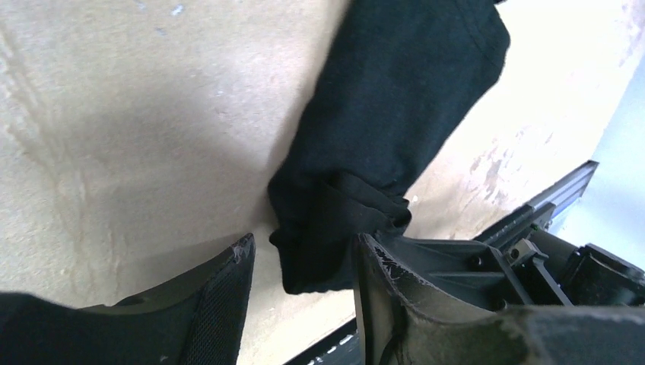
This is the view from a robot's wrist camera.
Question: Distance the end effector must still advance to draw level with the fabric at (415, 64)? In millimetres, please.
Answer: 69 mm

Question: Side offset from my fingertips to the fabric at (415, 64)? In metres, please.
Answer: 0.051 m to the right

